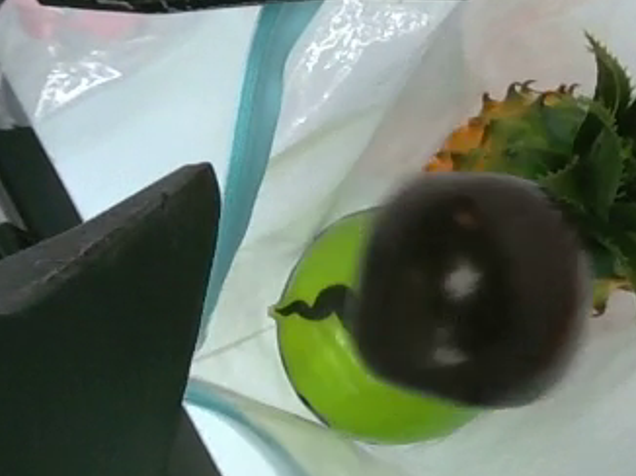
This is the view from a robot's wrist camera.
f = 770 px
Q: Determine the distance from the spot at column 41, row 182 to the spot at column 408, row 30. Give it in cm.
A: 23.4 centimetres.
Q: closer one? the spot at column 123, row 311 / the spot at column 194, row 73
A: The spot at column 123, row 311.
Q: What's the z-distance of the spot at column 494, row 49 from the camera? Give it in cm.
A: 44.1 centimetres.
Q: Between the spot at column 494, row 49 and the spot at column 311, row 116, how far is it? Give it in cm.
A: 11.6 centimetres.
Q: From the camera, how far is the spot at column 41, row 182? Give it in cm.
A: 47.2 centimetres.
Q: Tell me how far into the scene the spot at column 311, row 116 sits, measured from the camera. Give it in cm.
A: 44.8 centimetres.
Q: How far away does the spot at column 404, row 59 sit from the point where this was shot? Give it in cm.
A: 44.7 centimetres.
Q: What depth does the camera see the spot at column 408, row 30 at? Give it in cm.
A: 45.2 centimetres.
